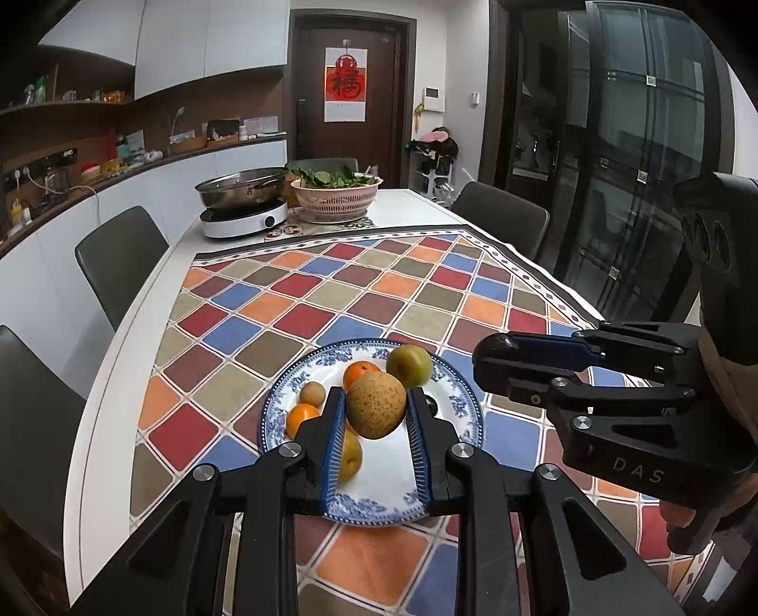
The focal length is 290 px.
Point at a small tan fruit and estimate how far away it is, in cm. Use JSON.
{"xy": [374, 409], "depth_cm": 10.5}
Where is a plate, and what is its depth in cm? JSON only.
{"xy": [380, 497], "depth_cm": 20.8}
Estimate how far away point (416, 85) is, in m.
1.686
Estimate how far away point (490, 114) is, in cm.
142.9
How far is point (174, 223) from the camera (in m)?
1.490
